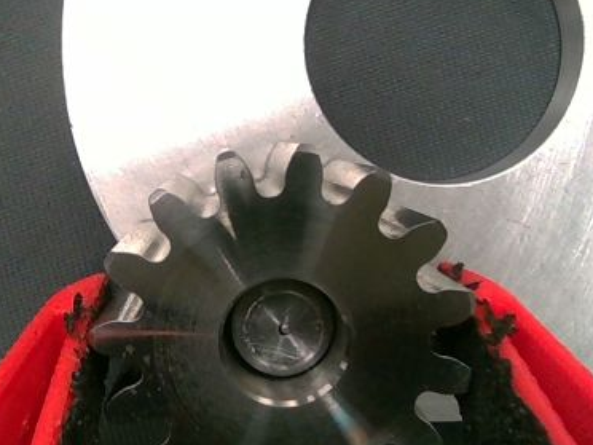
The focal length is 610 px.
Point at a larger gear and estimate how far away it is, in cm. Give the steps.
Location: (279, 310)
Edge pixels: (100, 322), (431, 343)
Apparent size = sqrt((431 - 100)^2 + (343 - 322)^2) = 332 px
True size: about 4.3 cm
Distance = focal length * true size / apparent size = 610 * 4.3 / 332 = 7.9 cm
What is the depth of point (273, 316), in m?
0.079
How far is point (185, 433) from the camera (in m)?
0.078
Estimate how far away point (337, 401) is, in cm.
7.8
